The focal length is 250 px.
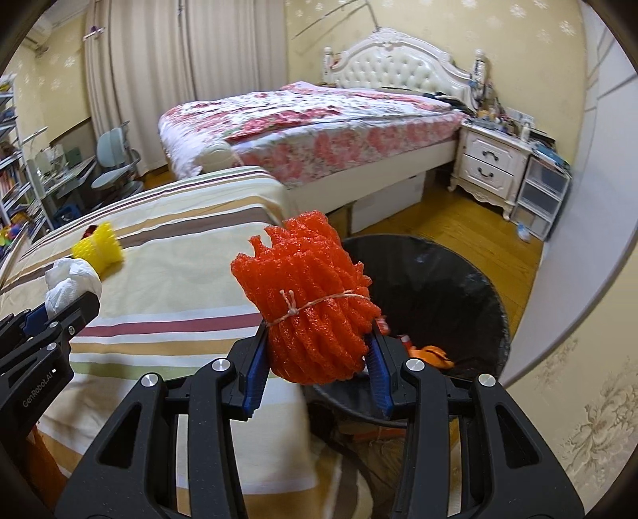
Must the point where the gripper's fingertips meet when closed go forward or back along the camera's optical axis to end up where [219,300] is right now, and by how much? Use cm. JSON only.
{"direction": "forward", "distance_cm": 5.8}

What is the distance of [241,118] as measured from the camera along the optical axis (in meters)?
0.788

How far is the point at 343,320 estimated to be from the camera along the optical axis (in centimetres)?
8.5

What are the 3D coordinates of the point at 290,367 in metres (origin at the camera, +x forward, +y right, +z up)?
(0.087, -0.011, -0.042)

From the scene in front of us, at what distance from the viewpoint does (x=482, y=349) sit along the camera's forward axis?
0.239 m

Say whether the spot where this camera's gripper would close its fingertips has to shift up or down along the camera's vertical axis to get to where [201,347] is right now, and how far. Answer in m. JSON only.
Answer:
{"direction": "down", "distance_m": 0.028}

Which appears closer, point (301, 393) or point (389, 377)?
point (389, 377)

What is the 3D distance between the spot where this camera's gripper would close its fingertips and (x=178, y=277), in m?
0.156

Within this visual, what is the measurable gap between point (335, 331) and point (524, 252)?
162.7 cm

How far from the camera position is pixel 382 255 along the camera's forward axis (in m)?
0.355

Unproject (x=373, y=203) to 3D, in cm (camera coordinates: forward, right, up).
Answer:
(123.3, 28.0, 28.3)

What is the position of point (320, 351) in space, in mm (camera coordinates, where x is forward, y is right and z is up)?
(84, 0, -34)

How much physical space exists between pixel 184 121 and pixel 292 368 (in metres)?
1.484

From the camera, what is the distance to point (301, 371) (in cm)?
8.7

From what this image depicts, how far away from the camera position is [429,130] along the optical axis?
113.3 cm

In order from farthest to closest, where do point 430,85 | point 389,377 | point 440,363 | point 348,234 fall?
point 430,85
point 348,234
point 440,363
point 389,377

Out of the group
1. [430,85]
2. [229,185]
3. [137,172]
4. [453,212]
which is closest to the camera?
[229,185]

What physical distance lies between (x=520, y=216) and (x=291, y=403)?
6.126 feet

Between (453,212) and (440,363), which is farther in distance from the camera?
(453,212)

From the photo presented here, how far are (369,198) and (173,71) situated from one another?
2.581 metres

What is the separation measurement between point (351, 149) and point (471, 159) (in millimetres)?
1092

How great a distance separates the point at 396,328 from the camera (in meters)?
0.355

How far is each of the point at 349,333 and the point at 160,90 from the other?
303.5cm

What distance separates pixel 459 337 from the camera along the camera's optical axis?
29.3cm

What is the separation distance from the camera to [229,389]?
67mm

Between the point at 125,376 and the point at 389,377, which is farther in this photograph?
the point at 125,376

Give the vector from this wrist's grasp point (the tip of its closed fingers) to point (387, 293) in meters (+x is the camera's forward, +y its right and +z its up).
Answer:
(0.226, 0.100, -0.016)
